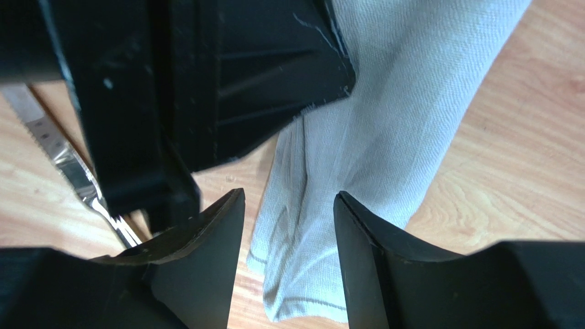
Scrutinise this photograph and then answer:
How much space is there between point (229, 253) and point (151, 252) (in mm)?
45

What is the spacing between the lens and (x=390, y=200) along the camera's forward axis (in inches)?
5.92

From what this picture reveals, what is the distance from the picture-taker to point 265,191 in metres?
0.175

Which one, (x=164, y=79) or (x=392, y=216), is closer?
(x=164, y=79)

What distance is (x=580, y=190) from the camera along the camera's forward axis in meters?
0.156

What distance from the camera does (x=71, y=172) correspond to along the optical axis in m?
0.178

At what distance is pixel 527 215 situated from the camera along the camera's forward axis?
0.166 meters

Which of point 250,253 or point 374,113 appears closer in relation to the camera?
point 374,113

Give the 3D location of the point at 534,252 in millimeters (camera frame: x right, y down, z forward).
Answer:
(28, 10, 34)

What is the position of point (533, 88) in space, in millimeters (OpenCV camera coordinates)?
(112, -35, 134)

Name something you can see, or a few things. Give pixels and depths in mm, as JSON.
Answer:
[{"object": "knife", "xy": [65, 154], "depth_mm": 175}]

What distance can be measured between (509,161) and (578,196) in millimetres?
46

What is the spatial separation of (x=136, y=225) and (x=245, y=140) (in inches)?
5.80

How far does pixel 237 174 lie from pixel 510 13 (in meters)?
0.142

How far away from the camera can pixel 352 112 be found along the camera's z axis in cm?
14.1

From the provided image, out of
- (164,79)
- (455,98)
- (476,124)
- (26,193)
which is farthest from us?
(26,193)

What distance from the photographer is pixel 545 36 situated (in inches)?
4.89

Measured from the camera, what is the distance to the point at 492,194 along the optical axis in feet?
0.532
